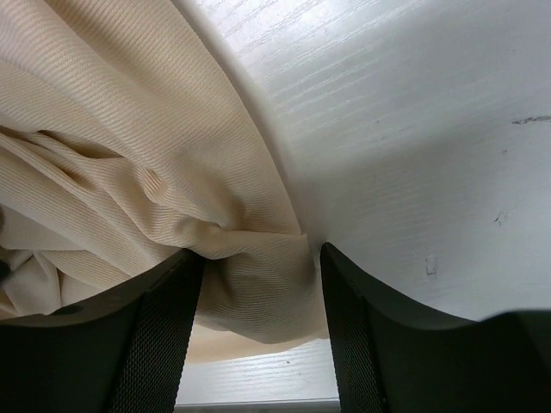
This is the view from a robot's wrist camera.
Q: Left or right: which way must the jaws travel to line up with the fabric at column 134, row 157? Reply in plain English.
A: The fabric at column 134, row 157? left.
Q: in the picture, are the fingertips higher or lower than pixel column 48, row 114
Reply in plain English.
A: The fingertips are lower in the picture.
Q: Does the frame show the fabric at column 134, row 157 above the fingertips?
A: Yes.
